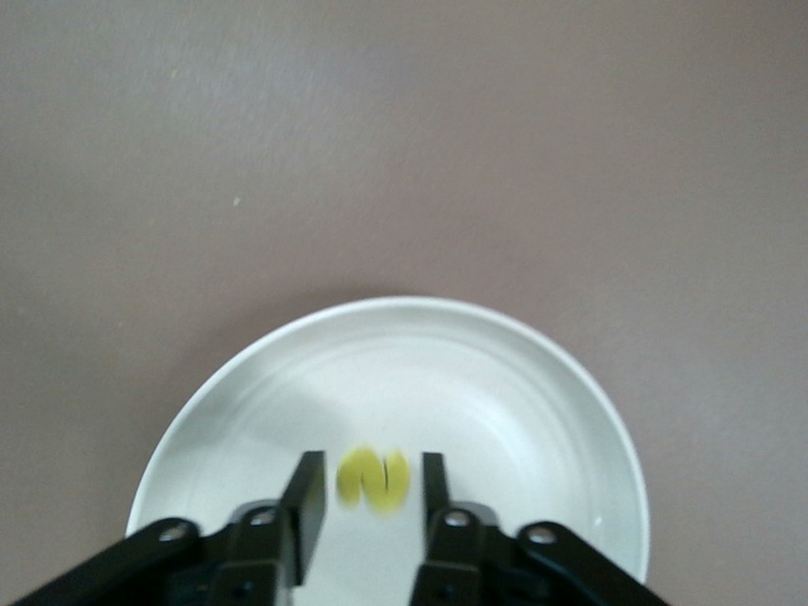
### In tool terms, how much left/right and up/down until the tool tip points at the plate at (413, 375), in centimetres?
1.4 cm right, 2.6 cm up.

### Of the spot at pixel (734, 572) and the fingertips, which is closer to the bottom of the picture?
The spot at pixel (734, 572).

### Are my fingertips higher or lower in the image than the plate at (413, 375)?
Lower.

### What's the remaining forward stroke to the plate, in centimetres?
4.1 cm.

